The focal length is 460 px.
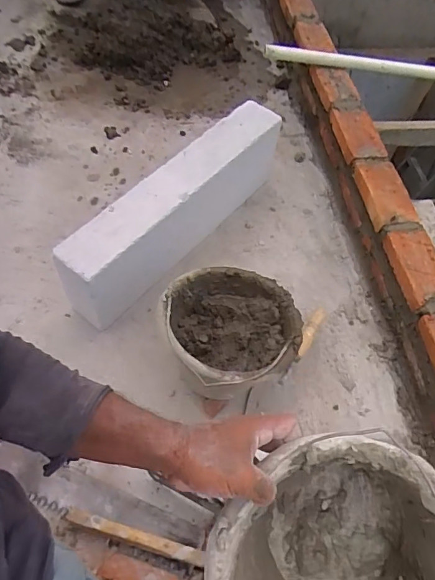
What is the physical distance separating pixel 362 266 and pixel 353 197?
174mm

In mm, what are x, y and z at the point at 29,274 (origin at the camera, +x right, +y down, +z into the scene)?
(-413, -35, 1001)

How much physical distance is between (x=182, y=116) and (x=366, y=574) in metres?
1.157

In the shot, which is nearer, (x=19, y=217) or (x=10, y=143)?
(x=19, y=217)

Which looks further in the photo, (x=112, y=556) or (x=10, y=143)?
(x=10, y=143)

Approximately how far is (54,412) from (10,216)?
31.87 inches

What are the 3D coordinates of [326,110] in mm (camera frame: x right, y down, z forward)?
(287, -474, 1199)

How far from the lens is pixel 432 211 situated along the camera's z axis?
182.3 cm

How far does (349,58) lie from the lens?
1232 millimetres

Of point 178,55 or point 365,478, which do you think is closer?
point 365,478

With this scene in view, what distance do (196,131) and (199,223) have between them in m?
0.406

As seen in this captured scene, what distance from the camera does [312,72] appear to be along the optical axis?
127.7cm

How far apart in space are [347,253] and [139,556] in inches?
30.05

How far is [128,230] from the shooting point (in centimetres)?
82.3

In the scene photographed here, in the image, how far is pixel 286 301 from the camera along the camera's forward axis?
2.718 feet

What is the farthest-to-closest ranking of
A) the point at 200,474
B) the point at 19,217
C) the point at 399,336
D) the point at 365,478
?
the point at 19,217
the point at 399,336
the point at 365,478
the point at 200,474

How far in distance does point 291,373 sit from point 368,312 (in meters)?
0.244

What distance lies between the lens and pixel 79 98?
1.335 meters

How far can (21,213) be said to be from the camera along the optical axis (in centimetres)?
109.7

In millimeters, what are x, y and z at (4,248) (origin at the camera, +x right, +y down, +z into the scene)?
(-481, -95, 1029)

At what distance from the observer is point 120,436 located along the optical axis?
1.342 feet

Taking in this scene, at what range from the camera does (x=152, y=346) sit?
940mm

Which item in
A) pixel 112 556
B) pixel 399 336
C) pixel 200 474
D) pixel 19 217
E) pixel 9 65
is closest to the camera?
pixel 200 474
